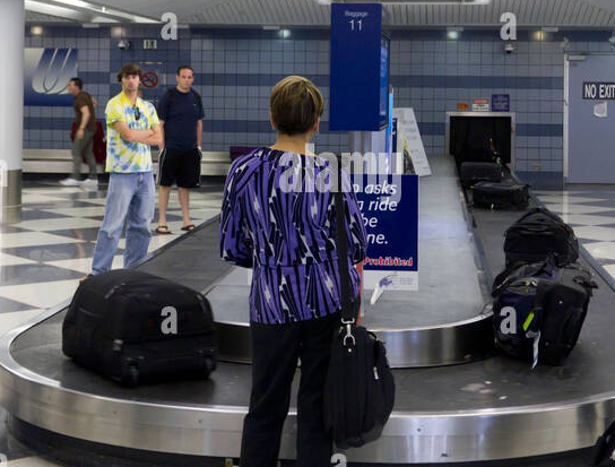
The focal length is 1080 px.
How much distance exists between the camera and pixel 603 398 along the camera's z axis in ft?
15.8

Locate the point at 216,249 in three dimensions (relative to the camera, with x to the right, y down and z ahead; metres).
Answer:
(-0.82, 0.14, 9.77)

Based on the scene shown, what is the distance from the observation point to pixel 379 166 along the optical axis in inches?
269

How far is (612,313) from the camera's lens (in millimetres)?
7306

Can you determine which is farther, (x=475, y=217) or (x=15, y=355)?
(x=475, y=217)

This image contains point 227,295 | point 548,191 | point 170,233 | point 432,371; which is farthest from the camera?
point 548,191

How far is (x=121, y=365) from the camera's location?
5068mm

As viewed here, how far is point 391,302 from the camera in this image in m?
6.54

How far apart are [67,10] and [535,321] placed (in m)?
16.8

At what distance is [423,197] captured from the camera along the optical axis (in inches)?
570

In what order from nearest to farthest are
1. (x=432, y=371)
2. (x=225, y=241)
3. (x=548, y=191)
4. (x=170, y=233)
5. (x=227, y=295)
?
1. (x=225, y=241)
2. (x=432, y=371)
3. (x=227, y=295)
4. (x=170, y=233)
5. (x=548, y=191)

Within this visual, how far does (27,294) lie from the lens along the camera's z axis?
29.5 ft

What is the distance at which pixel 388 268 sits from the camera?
21.5ft

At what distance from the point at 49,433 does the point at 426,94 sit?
1971 cm

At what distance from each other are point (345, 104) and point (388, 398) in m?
3.42

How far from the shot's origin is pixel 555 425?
4662 mm

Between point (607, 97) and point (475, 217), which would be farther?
point (607, 97)

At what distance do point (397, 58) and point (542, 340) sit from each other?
1901 cm

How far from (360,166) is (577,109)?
1796 cm

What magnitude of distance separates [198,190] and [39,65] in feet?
19.1

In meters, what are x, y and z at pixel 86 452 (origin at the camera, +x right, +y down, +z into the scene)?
(-1.00, 1.00, 4.95)

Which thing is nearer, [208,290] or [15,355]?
[15,355]

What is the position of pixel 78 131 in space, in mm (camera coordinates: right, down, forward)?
(-4394, -1957, 20868)
